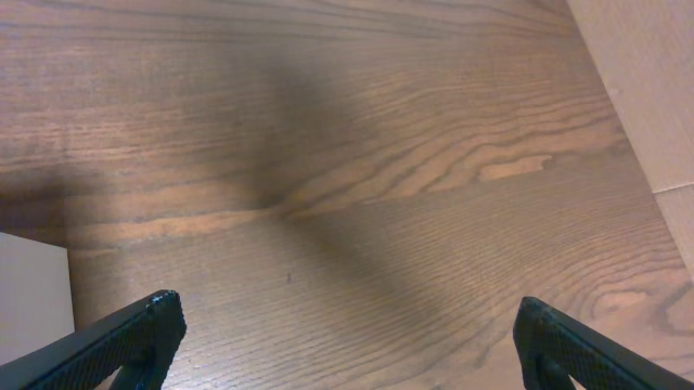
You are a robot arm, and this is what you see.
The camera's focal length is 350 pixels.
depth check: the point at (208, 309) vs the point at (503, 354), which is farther point at (503, 354)
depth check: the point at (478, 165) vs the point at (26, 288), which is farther point at (478, 165)
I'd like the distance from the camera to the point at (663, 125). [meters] 0.465
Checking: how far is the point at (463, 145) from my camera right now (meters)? 0.411
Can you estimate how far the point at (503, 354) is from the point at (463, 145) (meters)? 0.227
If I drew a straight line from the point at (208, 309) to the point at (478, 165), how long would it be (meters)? 0.321
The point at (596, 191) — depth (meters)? 0.454
